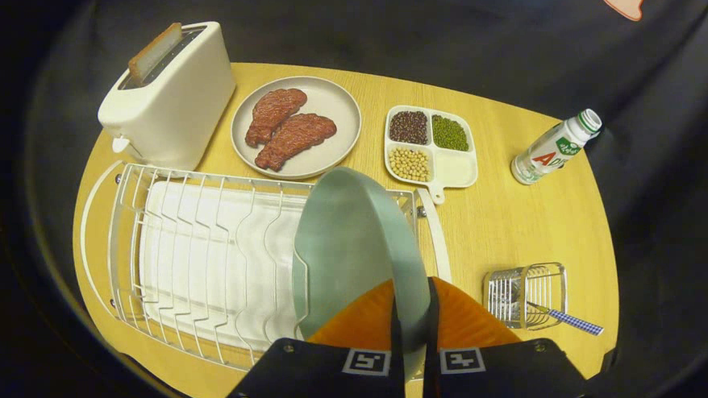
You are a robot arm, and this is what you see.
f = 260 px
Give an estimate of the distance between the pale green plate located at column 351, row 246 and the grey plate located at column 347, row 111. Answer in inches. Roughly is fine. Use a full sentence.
The pale green plate located at column 351, row 246 and the grey plate located at column 347, row 111 are 11 in apart.

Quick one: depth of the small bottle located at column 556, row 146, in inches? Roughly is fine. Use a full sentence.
Measured from the camera, the small bottle located at column 556, row 146 is 12 in away.

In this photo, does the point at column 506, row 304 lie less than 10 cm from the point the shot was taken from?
no

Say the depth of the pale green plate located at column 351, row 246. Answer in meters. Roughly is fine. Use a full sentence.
The estimated depth of the pale green plate located at column 351, row 246 from the camera is 0.22 m.

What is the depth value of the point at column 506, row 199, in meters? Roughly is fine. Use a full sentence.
The point at column 506, row 199 sits 0.39 m from the camera.

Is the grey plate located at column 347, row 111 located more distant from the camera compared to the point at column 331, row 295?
yes

